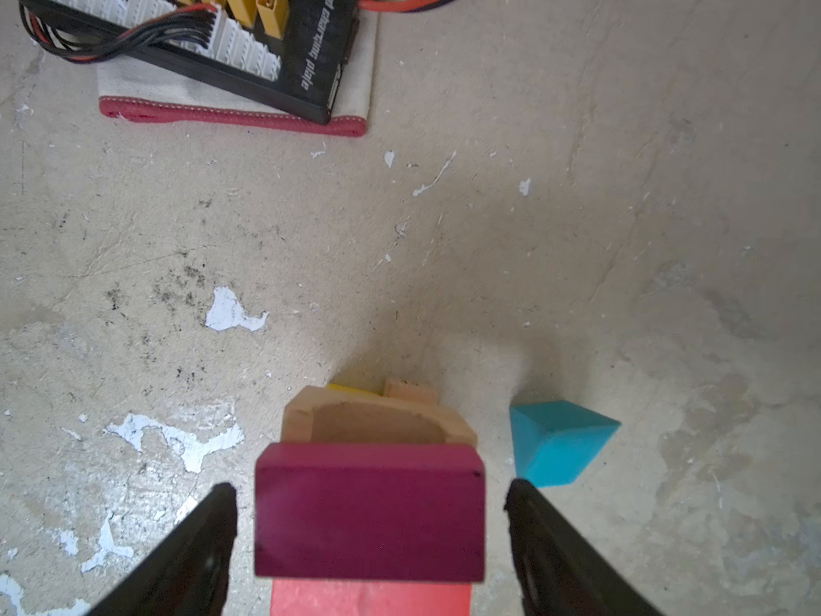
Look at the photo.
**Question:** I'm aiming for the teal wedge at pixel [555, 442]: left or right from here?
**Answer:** Right

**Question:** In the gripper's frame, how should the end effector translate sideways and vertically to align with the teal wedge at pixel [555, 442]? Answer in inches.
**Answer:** 3.1 in to the right, 0.9 in down

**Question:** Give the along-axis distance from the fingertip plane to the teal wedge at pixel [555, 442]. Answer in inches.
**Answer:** 1.7 in

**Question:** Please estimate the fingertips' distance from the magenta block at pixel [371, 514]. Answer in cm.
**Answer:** 0.6 cm

